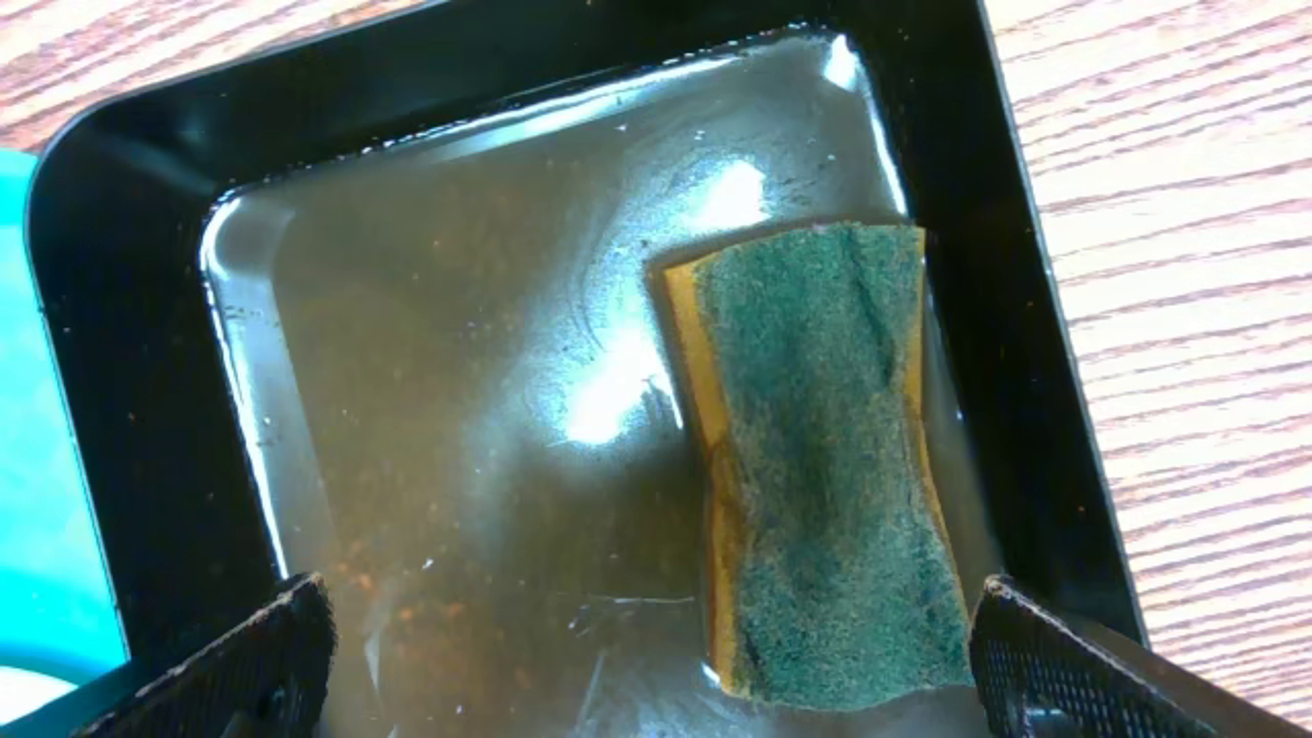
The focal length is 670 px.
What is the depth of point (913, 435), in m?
0.136
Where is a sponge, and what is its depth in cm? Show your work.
Location: (841, 626)
Edge pixels: (712, 483), (926, 456)
Apparent size = √((926 − 712)² + (483 − 456)²) = 216 px
Actual size ≈ 4.5 cm
Depth = focal length × actual size ÷ apparent size = 670 × 4.5 ÷ 216 = 14.0 cm
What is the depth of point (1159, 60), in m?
0.157
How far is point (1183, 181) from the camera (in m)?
0.155
